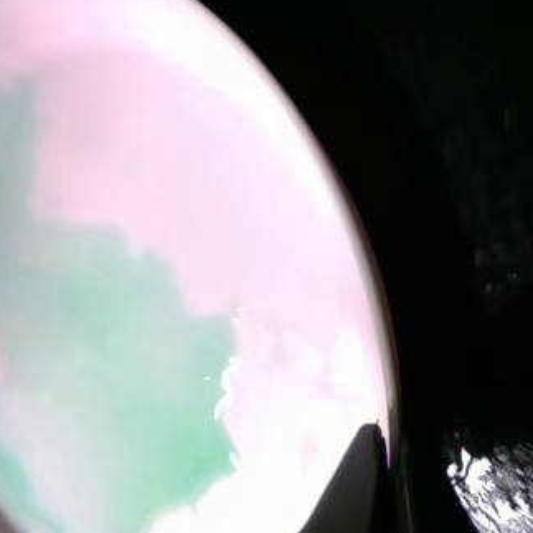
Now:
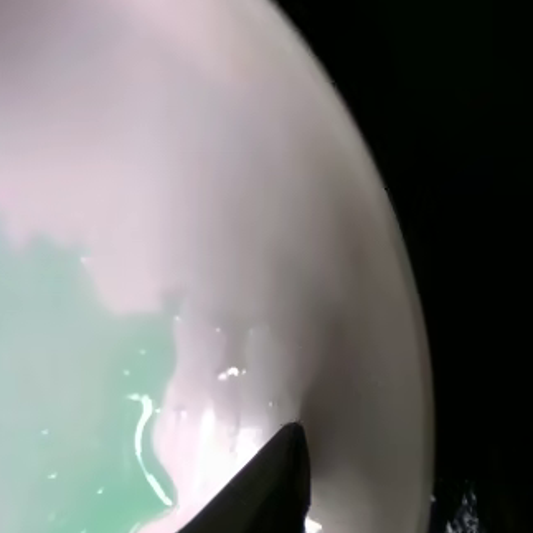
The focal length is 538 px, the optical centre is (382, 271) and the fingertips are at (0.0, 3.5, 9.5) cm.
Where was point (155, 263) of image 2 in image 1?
[224, 278]
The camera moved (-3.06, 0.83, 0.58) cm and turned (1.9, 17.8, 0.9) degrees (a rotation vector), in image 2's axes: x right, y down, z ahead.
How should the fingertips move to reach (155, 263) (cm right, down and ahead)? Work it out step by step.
Match in image 1: (224, 278)
Lens distortion: small
Corrected for the turn = (224, 278) rotated by (-1.9, -17.8, -0.9) degrees = (17, 303)
Disparity in x = 17 - 155 = -138 px
Pixels from centre = 17 - 382 = -365 px
Depth = (focal length × move right - pixels from centre × move ahead) / disparity = (538 × (-3.06) - (-365) × 0.58) / (-138) = (-1646.28 - (-211.7)) / (-138) = -1434.58 / (-138) = 10.4 cm
Right of the camera = (x - centre x) × depth / focal length = (155 - 382) × 10.4 / 538 = -4.4 cm
Down from the camera = (y - centre y) × depth / focal length = (263 - 271) × 10.4 / 538 = -0.2 cm
Offset = (right, down, depth) - fingertips = (-4.4, -0.2, 10.4) - (0.0, 3.5, 9.5) = (-4.4, -3.7, 0.9) cm
Is that point where the fingertips would close? no
